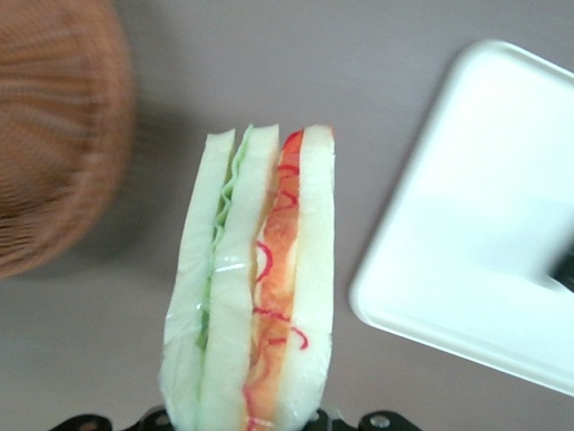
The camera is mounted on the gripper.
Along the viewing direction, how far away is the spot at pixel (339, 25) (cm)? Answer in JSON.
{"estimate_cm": 33.5}
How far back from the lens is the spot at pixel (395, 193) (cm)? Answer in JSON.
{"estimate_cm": 37.0}
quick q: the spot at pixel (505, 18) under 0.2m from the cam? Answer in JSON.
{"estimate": false}
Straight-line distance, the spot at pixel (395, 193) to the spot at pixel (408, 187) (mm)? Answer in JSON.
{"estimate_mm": 12}
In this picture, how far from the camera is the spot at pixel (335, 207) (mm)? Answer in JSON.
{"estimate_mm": 375}
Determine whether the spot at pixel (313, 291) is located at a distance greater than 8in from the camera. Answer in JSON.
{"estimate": false}
